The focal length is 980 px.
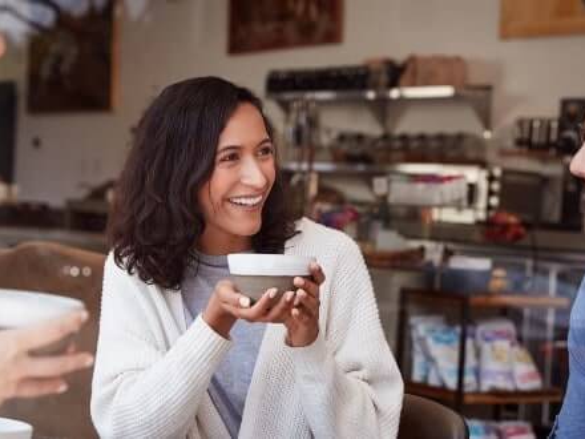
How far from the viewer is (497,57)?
15.4ft

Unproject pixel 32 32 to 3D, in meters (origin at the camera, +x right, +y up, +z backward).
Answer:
(-0.75, 0.54, -2.82)

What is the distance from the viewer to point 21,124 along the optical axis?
3500mm

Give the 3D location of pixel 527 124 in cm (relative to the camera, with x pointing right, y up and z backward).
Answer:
(113, 46, -472)

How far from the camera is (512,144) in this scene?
4920 mm

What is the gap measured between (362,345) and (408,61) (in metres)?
3.69

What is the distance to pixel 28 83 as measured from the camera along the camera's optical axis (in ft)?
10.8

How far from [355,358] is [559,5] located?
3.11m

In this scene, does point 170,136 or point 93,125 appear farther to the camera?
point 93,125

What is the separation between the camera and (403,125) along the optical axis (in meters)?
5.32

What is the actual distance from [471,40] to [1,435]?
3198 mm

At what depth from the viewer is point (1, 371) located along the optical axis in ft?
4.51

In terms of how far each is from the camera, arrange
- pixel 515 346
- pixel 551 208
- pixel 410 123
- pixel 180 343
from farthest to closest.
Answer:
pixel 410 123 → pixel 551 208 → pixel 515 346 → pixel 180 343

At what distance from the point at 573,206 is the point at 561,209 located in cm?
57

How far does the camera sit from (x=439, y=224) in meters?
3.21

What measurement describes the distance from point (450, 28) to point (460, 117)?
36.4 inches

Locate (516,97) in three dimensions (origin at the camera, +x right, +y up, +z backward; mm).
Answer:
(1104, 599, -4818)

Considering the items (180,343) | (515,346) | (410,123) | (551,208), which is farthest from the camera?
(410,123)

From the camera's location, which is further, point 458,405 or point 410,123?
point 410,123

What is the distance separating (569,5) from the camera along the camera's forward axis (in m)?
3.92

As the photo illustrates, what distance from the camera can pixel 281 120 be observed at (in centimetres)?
476

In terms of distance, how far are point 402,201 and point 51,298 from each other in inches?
75.8

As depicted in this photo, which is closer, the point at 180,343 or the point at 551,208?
the point at 180,343
